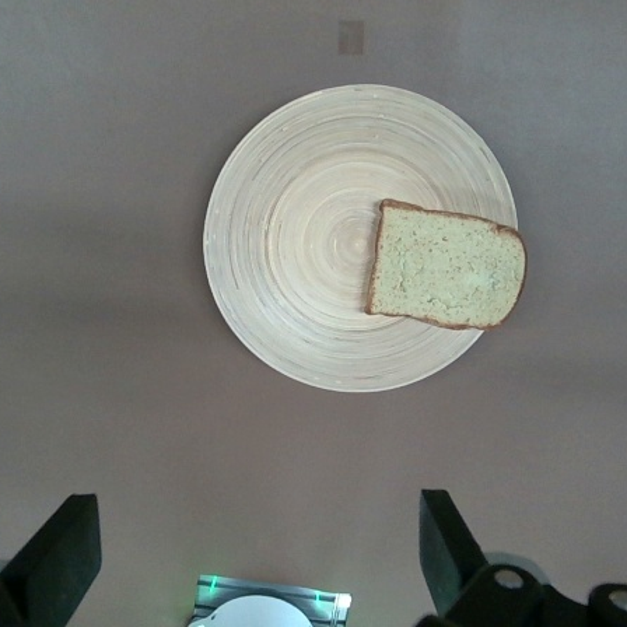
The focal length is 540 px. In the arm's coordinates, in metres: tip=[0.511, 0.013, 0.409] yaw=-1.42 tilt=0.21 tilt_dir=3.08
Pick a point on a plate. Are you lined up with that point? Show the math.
Plate: pixel (303, 185)
Spot straight below the gripper: (303, 244)
Offset right in the image ≈ 0.001 m
Offset up in the image ≈ 0.060 m
Image right, in the arm's axes = (cos(yaw), sin(yaw)) = (cos(-1.42), sin(-1.42)) = (0.150, -0.989)
Image up, in the arm's axes = (-sin(yaw), cos(yaw)) = (0.989, 0.150)
Move = offset right · image right + offset up · image up = 0.001 · (0.150, -0.989) + 0.060 · (0.989, 0.150) = (0.059, 0.008) m
New position = tip + move = (0.511, 0.013) + (0.059, 0.008) = (0.570, 0.021) m
Length of the move = √(0.059² + 0.008²) = 0.060 m
Lined up (within 0.02 m)? 0.060 ≥ 0.02, so no
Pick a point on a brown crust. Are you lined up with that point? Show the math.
Brown crust: pixel (386, 200)
Spot straight below the gripper: (303, 244)
Offset right in the image ≈ 0.083 m
Offset up in the image ≈ 0.044 m
Image right, in the arm's axes = (cos(yaw), sin(yaw)) = (cos(-1.42), sin(-1.42)) = (0.150, -0.989)
Image up, in the arm's axes = (-sin(yaw), cos(yaw)) = (0.989, 0.150)
Move = offset right · image right + offset up · image up = 0.083 · (0.150, -0.989) + 0.044 · (0.989, 0.150) = (0.056, -0.075) m
New position = tip + move = (0.511, 0.013) + (0.056, -0.075) = (0.567, -0.062) m
Length of the move = √(0.056² + (-0.075)²) = 0.094 m
Lined up (within 0.02 m)? 0.094 ≥ 0.02, so no
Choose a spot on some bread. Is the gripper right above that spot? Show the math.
Bread: pixel (449, 269)
Spot straight below the gripper: (303, 244)
Offset right in the image ≈ 0.141 m
Offset up in the image ≈ -0.019 m
Image right, in the arm's axes = (cos(yaw), sin(yaw)) = (cos(-1.42), sin(-1.42)) = (0.150, -0.989)
Image up, in the arm's axes = (-sin(yaw), cos(yaw)) = (0.989, 0.150)
Move = offset right · image right + offset up · image up = 0.141 · (0.150, -0.989) + (-0.019) · (0.989, 0.150) = (0.002, -0.142) m
New position = tip + move = (0.511, 0.013) + (0.002, -0.142) = (0.513, -0.129) m
Length of the move = √(0.002² + (-0.142)²) = 0.142 m
Lined up (within 0.02 m)? 0.142 ≥ 0.02, so no
